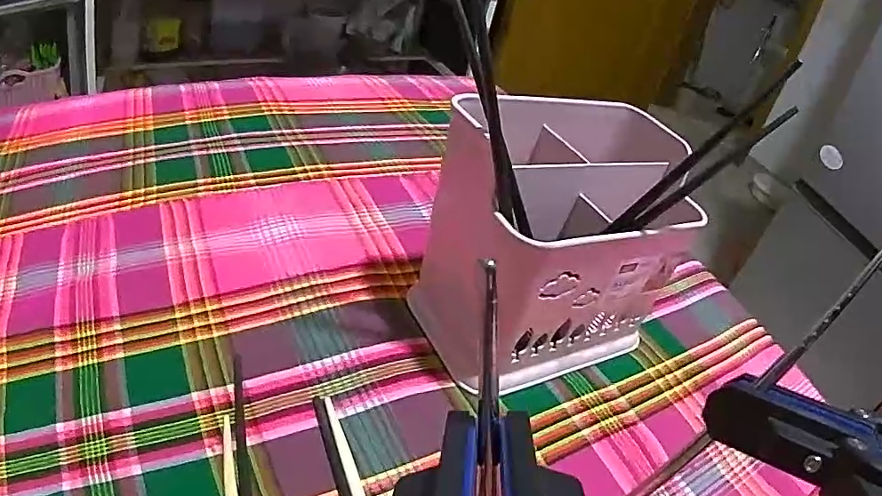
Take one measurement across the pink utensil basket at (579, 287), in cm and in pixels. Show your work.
Real size ~ 18.5 cm
Opposite edges: (528, 385), (593, 101)
Size in pixels = sqrt((593 - 528)**2 + (385 - 101)**2) = 291 px
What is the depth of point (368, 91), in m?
0.597
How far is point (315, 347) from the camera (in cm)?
30.2
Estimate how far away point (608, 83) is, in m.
1.883
